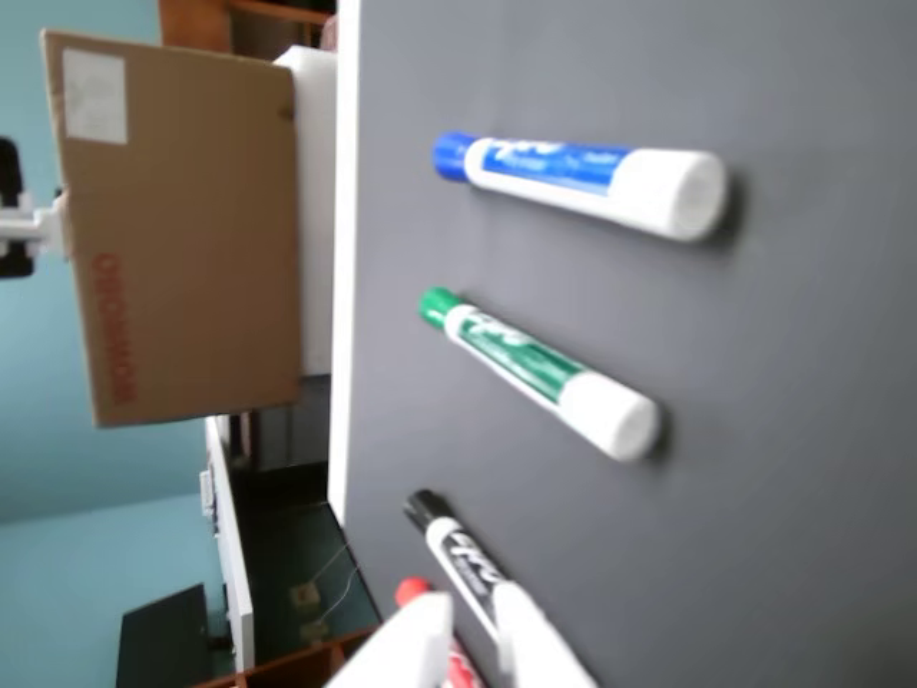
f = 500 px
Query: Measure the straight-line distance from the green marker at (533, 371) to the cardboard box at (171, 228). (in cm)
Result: 55.1 centimeters.
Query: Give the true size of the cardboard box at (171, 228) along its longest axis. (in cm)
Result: 41.7 centimeters.
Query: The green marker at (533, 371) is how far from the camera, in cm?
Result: 15.4 centimeters.
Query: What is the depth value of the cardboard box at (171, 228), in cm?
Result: 56.0 centimeters.
